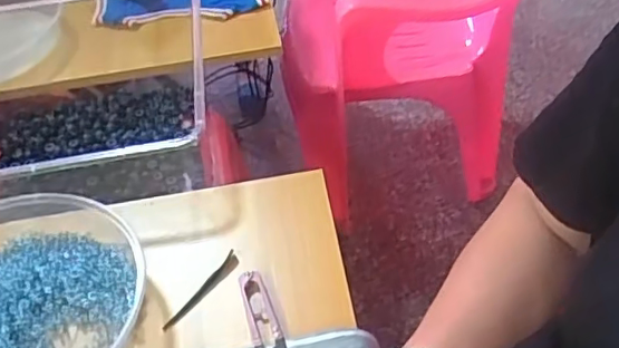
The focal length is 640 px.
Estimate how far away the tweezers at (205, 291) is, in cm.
53.3
